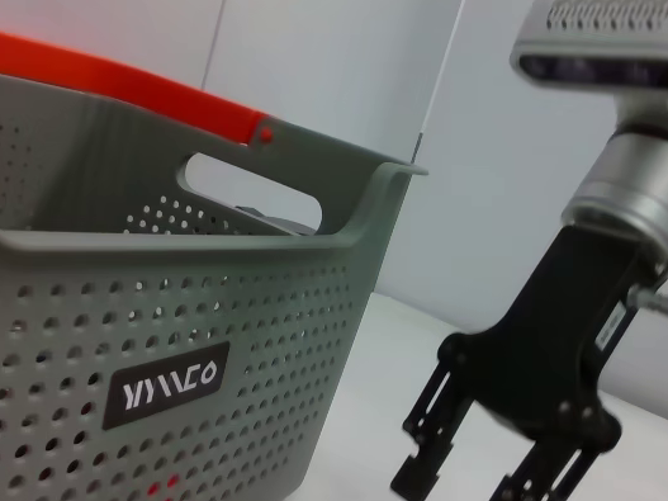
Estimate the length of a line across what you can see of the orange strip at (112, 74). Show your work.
True span ≈ 2.2 cm
Edges: (107, 96), (116, 63)
Span in the image = √((116 - 107)² + (96 - 63)²) = 34 px
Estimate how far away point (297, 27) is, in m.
0.687
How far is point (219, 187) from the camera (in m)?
0.732
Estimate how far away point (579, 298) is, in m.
0.317
